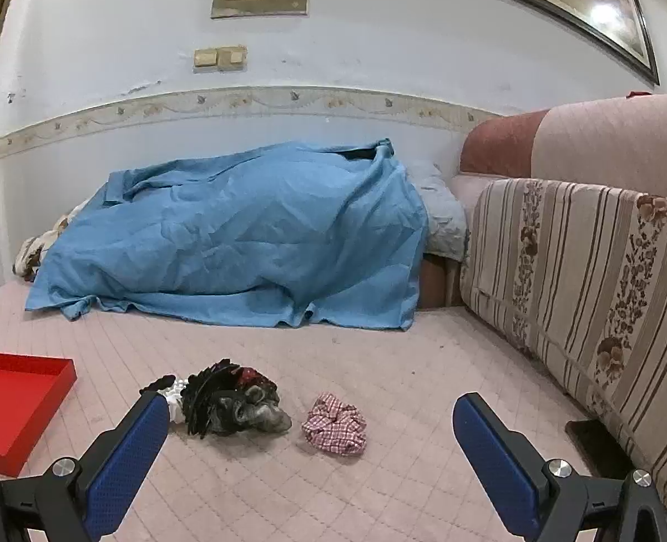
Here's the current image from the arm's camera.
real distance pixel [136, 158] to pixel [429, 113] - 0.98 metres
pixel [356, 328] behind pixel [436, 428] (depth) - 0.30 metres
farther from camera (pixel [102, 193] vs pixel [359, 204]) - pixel [102, 193]
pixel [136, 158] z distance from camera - 0.95 metres
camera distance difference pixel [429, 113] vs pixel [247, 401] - 0.67 metres
